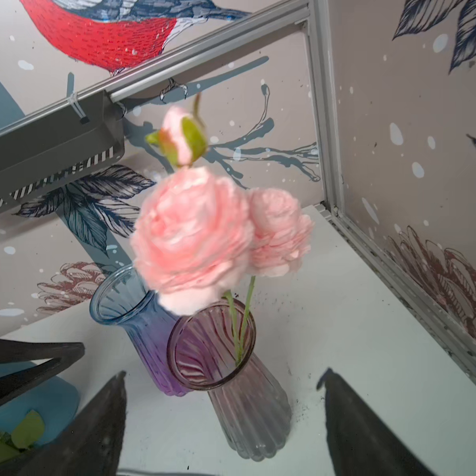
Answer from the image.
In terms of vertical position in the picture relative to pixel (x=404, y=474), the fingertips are further up.
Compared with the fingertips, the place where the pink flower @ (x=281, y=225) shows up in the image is higher.
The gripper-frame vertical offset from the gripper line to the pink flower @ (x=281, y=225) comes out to 0.4 inches up.
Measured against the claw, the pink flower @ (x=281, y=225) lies right.
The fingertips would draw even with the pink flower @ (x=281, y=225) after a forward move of 4.1 inches.
